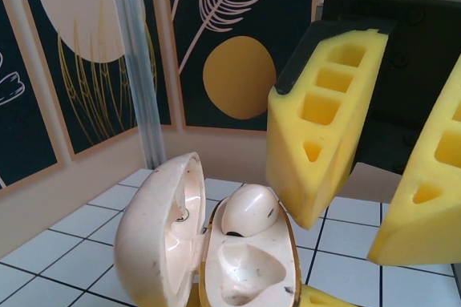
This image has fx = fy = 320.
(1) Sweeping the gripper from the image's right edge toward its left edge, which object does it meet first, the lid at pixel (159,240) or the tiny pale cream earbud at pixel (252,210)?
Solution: the tiny pale cream earbud
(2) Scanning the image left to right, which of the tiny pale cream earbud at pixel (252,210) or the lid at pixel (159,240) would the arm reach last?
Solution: the tiny pale cream earbud
